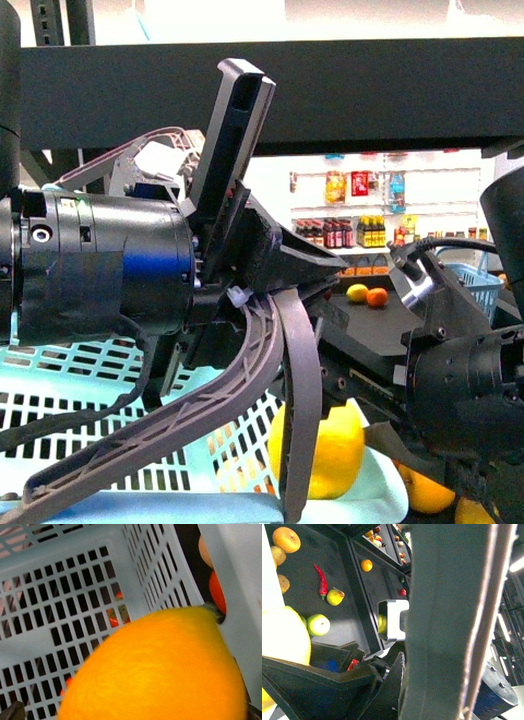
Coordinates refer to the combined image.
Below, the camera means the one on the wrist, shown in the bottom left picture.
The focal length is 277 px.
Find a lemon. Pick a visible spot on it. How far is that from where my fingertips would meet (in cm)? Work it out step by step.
Where the fingertips would meet: at (127, 712), depth ≈ 10.0 cm
Lemon: at (151, 709), depth ≈ 7.5 cm
Ahead = object depth − fingertip depth = 7.5 − 10.0 = -2.5 cm
Right of the fingertips ≈ 0.4 cm
Down from the fingertips ≈ -0.7 cm
Straight-line distance = √(ahead² + right² + down²) = √((-2.5)² + 0.4² + (-0.7)²) = 2.6 cm
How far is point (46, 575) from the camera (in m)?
0.337
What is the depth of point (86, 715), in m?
0.082
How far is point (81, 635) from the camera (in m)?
0.341
